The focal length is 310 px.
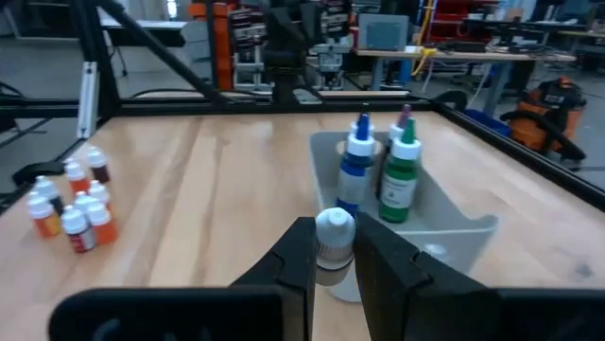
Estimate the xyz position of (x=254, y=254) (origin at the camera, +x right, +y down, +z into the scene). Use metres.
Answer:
(-0.049, 0.082, 0.306)

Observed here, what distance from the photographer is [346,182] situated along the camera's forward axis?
13.16 inches

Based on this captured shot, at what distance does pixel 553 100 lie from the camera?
7.593 ft

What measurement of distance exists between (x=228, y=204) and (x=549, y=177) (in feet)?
1.558

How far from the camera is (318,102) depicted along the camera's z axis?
694mm

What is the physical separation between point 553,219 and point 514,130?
8.471 ft

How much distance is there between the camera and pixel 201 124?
608 mm

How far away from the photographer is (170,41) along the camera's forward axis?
3238 mm

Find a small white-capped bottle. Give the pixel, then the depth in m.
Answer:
(333, 243), 0.100 m

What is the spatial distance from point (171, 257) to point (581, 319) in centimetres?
31.5

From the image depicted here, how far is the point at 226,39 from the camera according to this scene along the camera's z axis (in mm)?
2177

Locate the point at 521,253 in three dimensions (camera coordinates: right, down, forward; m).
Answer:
(0.229, 0.086, 0.320)

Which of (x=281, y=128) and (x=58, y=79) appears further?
(x=58, y=79)

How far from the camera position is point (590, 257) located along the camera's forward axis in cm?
32.0

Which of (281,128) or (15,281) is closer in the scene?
(15,281)

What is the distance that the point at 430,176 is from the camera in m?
0.338

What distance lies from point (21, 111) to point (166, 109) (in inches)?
10.80
